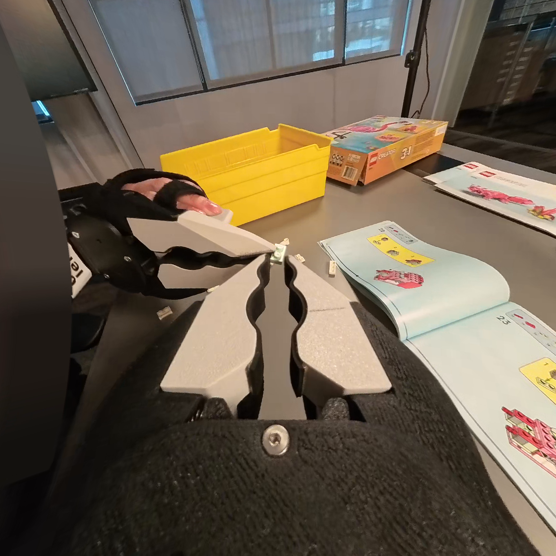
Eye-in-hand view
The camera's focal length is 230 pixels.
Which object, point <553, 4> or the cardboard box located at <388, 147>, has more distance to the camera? point <553, 4>
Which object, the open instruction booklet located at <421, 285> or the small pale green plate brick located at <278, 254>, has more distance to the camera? open instruction booklet
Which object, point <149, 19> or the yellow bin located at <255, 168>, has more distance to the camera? point <149, 19>
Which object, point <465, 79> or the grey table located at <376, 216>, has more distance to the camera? point <465, 79>
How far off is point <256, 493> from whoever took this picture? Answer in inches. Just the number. 1.7
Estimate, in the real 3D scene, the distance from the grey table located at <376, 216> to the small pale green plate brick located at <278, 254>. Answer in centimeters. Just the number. 30.0
